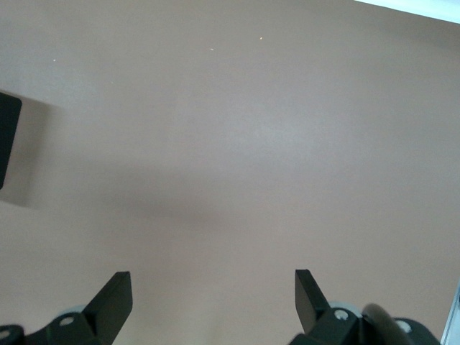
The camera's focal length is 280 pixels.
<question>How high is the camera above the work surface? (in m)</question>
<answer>The camera is at 0.651 m.</answer>
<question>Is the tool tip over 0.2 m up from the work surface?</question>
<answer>yep</answer>
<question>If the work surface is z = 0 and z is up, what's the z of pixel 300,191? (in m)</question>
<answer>Its height is 0.000 m.</answer>
